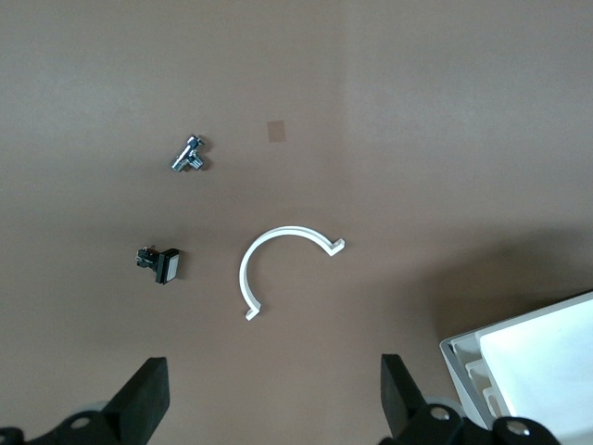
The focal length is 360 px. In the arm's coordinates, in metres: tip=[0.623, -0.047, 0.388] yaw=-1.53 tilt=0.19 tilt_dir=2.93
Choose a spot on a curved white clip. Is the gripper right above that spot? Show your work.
Curved white clip: pixel (332, 247)
Going straight down, the gripper lands at: (304, 196)
Error right in the image ≈ 0.041 m
Error up in the image ≈ -0.078 m
Image right, in the arm's axes = (cos(yaw), sin(yaw)) = (cos(-1.53), sin(-1.53)) = (0.041, -0.999)
Image up, in the arm's axes = (-sin(yaw), cos(yaw)) = (0.999, 0.041)
Move = error right × image right + error up × image up = 0.041 × (0.041, -0.999) + (-0.078) × (0.999, 0.041) = (-0.076, -0.044) m
New position = tip + move = (0.623, -0.047) + (-0.076, -0.044) = (0.547, -0.091) m
Distance to move = √((-0.076)² + (-0.044)²) = 0.088 m
Lined up (within 0.02 m)? 0.088 ≥ 0.02, so no
